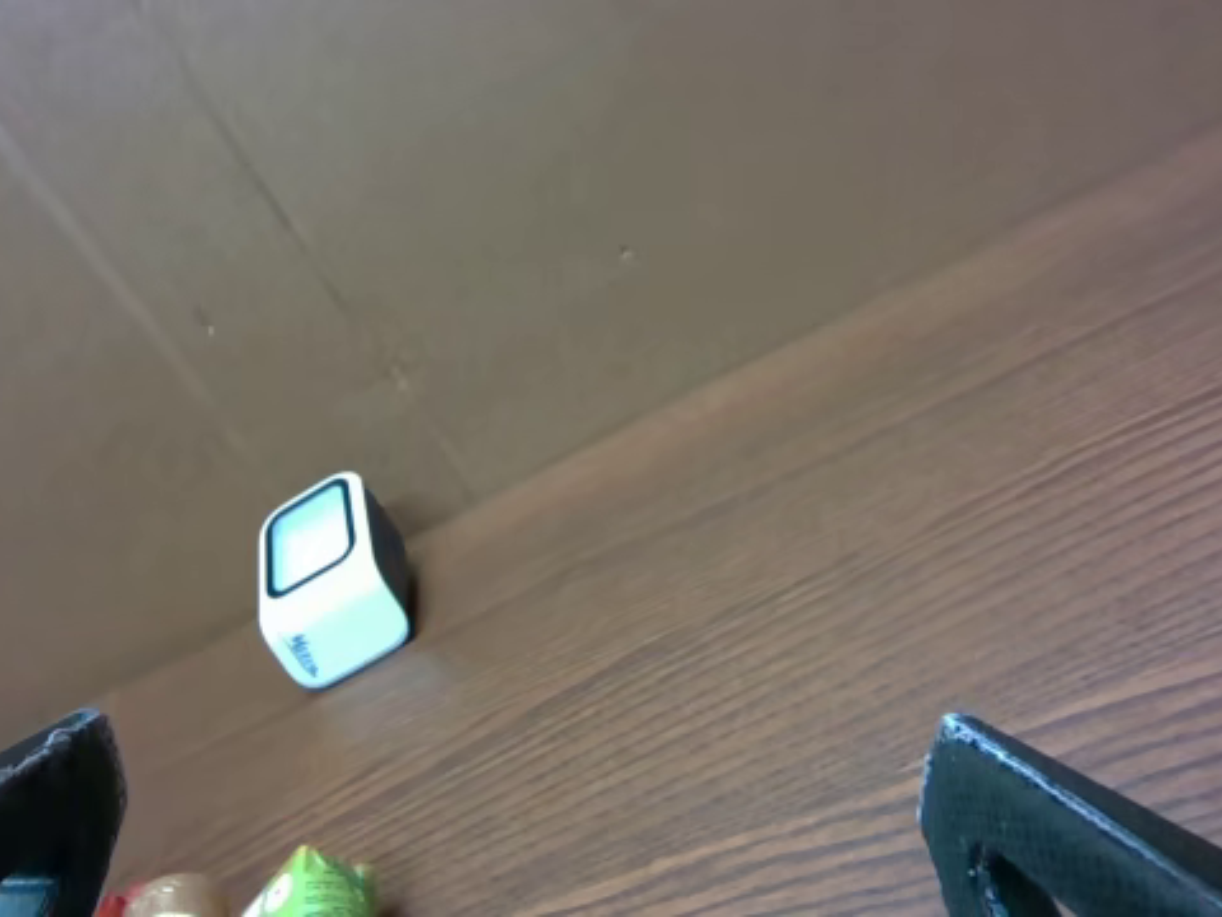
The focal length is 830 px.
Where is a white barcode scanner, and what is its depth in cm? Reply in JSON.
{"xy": [332, 602], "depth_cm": 52.4}
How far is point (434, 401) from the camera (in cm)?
64.4
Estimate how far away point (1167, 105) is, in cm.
52.9
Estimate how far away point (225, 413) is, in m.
0.658
